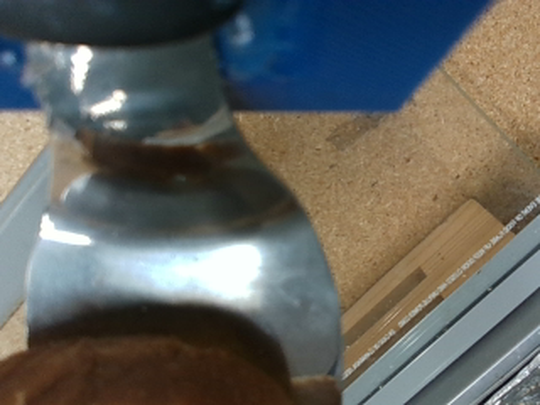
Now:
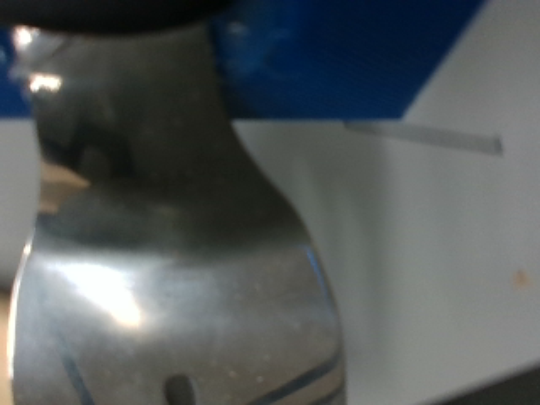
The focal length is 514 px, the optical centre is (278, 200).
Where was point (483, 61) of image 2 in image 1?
out of view
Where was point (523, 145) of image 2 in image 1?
out of view
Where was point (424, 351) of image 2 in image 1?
out of view
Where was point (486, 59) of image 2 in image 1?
out of view
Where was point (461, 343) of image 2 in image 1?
out of view
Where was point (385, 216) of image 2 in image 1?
out of view
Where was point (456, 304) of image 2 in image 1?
out of view
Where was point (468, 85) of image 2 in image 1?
out of view
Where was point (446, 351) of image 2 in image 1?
out of view
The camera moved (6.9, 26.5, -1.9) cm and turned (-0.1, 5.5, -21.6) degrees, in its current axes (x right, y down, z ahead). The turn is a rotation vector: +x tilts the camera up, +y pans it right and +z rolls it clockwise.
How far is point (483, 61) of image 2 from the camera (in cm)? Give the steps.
Match in image 1: out of view, so can't triangulate
Depth ≈ 12.8 cm
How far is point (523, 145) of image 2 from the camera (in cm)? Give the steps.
Match in image 1: out of view, so can't triangulate
Depth ≈ 13.9 cm
